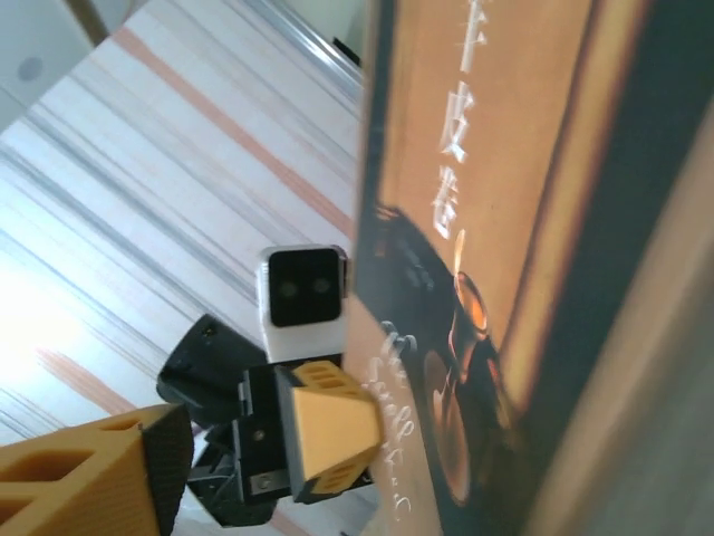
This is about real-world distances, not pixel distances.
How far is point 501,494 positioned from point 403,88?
0.315ft

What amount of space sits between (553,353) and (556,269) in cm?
1.4

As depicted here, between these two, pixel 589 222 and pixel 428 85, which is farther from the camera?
pixel 428 85

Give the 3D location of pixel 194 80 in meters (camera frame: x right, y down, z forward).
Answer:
(-0.302, -0.349, 0.826)

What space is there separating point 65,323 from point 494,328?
0.862 meters

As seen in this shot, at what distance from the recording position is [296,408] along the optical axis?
0.551ft

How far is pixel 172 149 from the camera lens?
2.659 ft

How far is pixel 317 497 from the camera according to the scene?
0.183 metres

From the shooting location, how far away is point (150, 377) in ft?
2.543

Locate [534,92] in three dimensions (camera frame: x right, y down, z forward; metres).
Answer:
(0.029, -0.028, 0.070)

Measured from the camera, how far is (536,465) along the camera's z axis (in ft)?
0.253

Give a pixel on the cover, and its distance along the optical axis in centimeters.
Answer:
(537, 223), 7.3 centimeters

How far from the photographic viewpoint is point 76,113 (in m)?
0.790

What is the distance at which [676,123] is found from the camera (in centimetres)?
5.0

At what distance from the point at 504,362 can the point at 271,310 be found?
0.537 ft

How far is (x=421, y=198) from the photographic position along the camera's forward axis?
0.366 feet

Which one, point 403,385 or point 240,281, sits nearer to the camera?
point 403,385

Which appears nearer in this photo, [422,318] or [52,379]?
[422,318]
